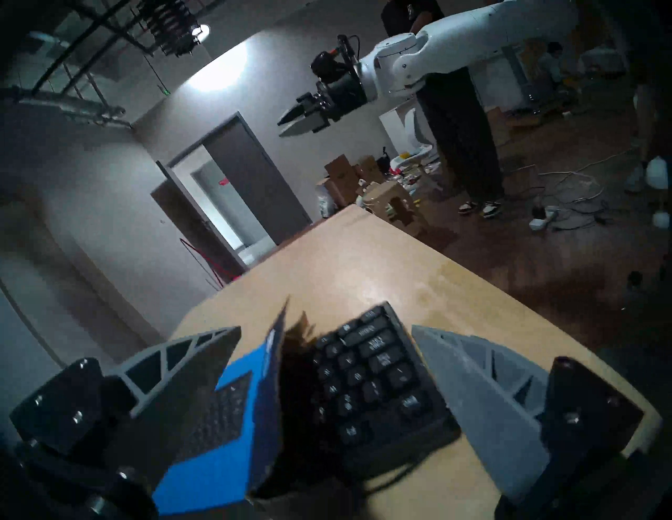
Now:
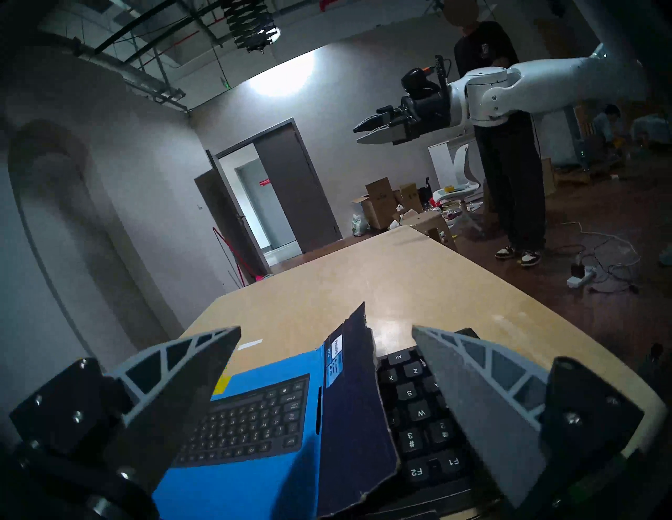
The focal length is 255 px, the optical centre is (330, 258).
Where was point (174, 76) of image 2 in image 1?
[112, 95]
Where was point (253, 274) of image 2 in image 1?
[231, 276]
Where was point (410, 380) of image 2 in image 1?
[331, 355]
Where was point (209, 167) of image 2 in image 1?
[163, 178]
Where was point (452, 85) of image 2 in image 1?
[362, 61]
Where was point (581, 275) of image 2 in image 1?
[543, 216]
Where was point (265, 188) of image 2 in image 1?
[226, 188]
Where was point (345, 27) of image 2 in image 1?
[276, 11]
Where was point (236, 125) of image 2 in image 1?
[182, 130]
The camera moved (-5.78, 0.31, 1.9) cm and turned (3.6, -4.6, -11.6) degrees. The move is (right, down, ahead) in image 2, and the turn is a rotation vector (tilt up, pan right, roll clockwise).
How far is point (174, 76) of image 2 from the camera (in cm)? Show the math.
Match in image 1: (112, 95)
Lens distortion: too large to triangulate
Depth ~ 509.8 cm
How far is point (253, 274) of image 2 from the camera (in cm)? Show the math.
Match in image 1: (231, 276)
Lens distortion: small
Corrected for the turn = (231, 276) rotated by (-3.6, 4.6, 11.6) degrees = (250, 274)
Shift in x = 250 - 253 = -3 px, too small to triangulate
Depth ~ 410.7 cm
